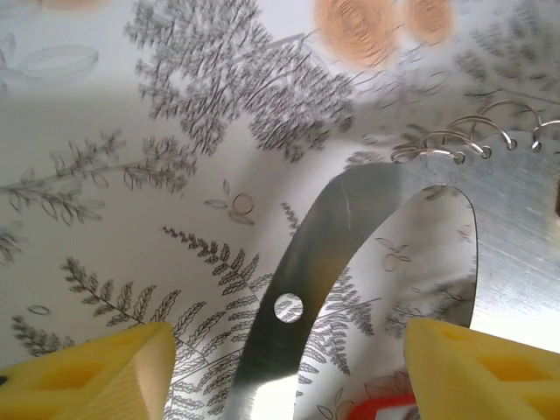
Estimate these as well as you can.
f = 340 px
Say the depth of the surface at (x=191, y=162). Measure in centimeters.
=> 11.4
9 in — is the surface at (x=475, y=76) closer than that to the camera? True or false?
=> True.
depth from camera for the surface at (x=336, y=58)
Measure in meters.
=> 0.137
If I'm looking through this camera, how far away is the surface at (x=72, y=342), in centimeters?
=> 10.1
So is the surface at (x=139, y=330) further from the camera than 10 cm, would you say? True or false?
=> False.
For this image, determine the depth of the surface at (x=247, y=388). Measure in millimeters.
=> 121
